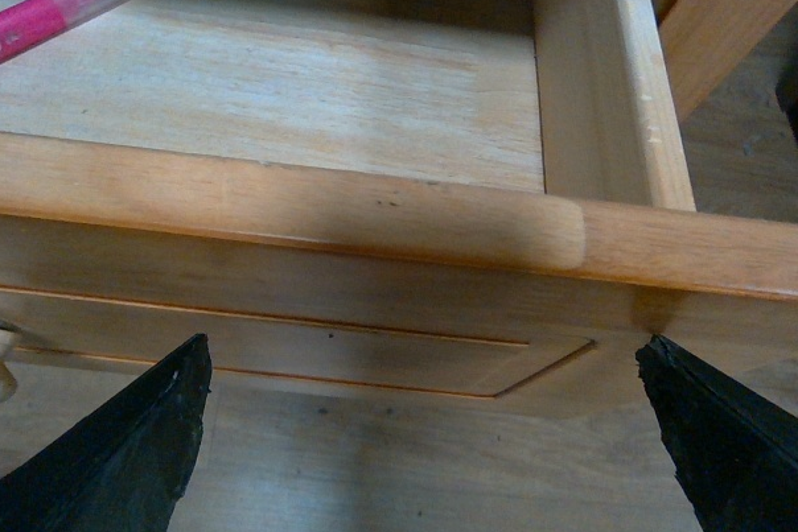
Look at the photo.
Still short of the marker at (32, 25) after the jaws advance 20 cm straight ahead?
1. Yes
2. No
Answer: 2. No
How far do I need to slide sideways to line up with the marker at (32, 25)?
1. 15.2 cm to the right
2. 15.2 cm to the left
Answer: 2. 15.2 cm to the left
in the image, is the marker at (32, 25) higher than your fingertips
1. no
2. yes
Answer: 2. yes
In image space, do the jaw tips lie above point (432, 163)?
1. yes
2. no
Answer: 2. no
